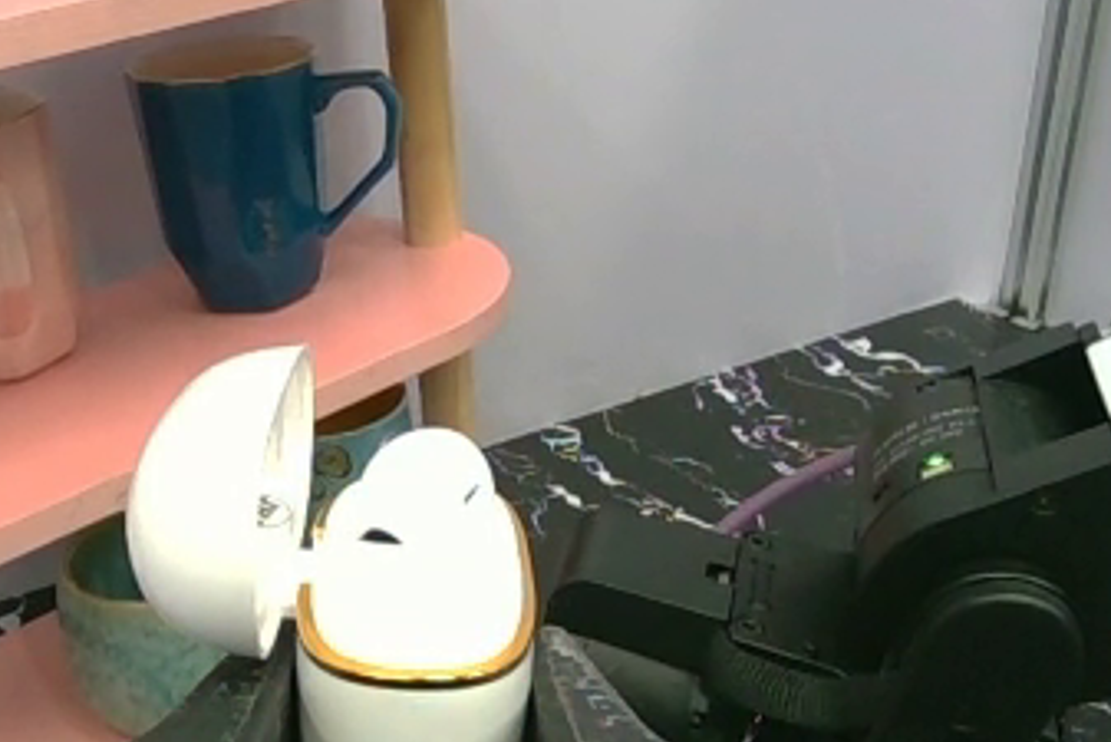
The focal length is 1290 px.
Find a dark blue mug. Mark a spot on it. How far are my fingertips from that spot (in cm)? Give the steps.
Where the fingertips would meet: at (410, 651), depth ≈ 14.9 cm
Dark blue mug: at (229, 110), depth ≈ 53.9 cm
Ahead = object depth − fingertip depth = 53.9 − 14.9 = 39.0 cm
Right of the fingertips ≈ -8.1 cm
Down from the fingertips ≈ -17.6 cm
Distance = √(ahead² + right² + down²) = √(39.0² + (-8.1)² + (-17.6)²) = 43.5 cm
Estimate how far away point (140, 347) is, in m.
0.58
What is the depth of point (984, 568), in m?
0.27
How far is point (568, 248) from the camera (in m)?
0.83
